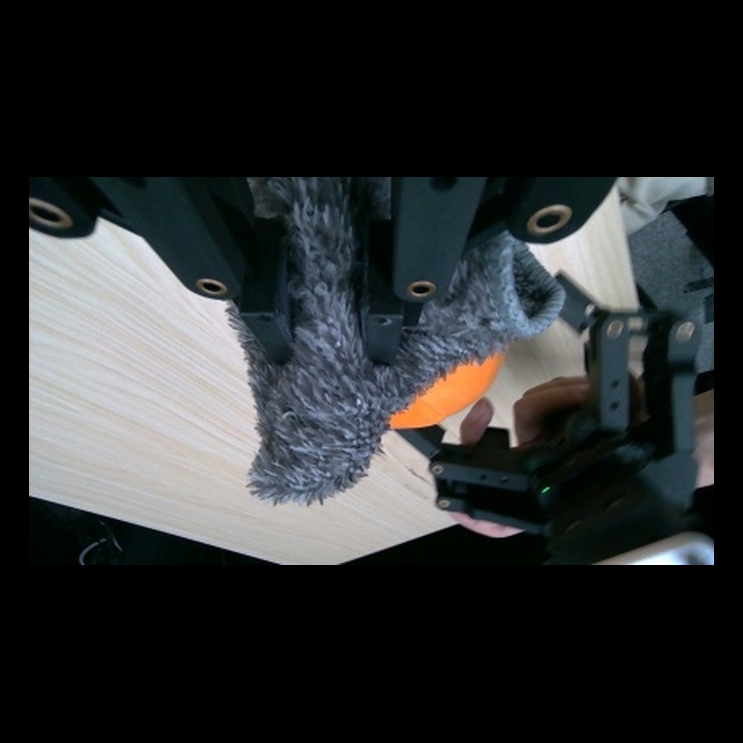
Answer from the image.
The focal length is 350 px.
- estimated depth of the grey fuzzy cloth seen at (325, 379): 8.5 centimeters
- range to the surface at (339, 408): 8.5 centimeters
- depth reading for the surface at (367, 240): 7.5 centimeters
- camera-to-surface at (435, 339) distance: 9.5 centimeters
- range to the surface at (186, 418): 31.6 centimeters
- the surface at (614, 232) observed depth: 22.6 centimeters
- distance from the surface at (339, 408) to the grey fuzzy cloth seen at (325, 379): 0.8 centimeters
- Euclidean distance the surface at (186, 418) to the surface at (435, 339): 29.2 centimeters
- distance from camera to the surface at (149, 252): 20.7 centimeters
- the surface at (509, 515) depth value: 18.2 centimeters
